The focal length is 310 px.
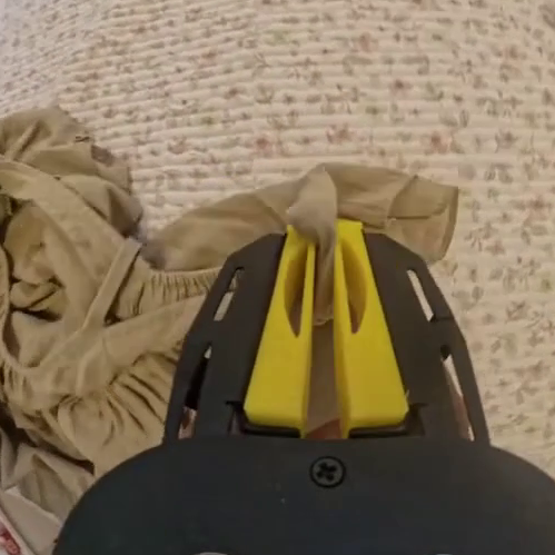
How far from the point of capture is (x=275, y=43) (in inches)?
8.19

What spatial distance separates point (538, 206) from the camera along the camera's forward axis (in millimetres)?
180

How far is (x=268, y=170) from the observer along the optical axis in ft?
0.73

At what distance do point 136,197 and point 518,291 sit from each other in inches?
12.62

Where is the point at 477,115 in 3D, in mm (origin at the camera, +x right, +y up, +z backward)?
(150, 121, -183)

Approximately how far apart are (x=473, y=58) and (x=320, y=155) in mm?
153

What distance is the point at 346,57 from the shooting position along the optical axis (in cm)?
19.9

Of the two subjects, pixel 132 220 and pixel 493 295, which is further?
pixel 132 220

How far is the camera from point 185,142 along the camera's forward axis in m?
0.24

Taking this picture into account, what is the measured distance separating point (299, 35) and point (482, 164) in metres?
0.18

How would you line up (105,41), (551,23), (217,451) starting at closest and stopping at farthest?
1. (217,451)
2. (551,23)
3. (105,41)

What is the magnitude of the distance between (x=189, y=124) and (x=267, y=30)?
0.10m

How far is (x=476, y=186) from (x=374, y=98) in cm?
10.2

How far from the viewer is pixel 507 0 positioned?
155 mm

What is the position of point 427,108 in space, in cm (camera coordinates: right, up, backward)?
(11.0, 12.5, -19.2)

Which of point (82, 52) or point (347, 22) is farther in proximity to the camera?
point (82, 52)

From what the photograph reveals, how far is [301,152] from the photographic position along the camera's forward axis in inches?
8.52

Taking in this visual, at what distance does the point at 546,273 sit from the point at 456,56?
0.622 feet

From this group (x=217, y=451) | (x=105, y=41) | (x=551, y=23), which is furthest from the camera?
(x=105, y=41)

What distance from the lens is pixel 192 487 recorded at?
0.05m

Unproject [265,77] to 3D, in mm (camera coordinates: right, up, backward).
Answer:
(-14, 155, -214)

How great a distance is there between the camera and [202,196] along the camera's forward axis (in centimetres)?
23.8
